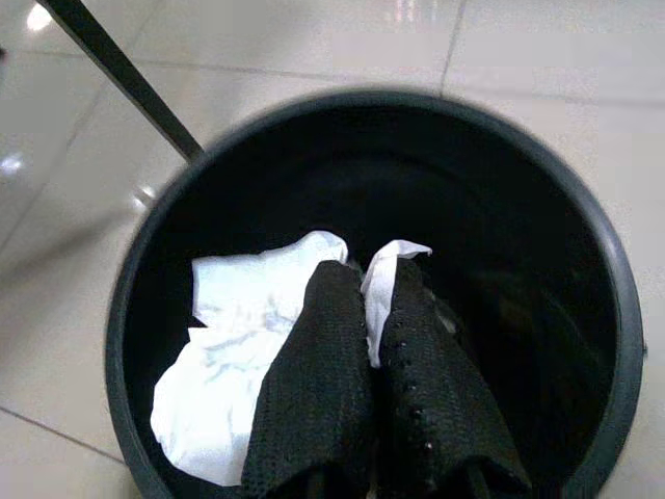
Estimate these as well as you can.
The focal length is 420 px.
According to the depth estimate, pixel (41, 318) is 20 in from the camera.
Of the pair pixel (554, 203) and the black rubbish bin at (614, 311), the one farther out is pixel (554, 203).
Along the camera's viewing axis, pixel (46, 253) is 22 in out.
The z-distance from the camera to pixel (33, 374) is 19 in.
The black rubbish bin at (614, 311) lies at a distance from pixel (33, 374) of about 22 in.
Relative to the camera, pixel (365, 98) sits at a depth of 9 in.
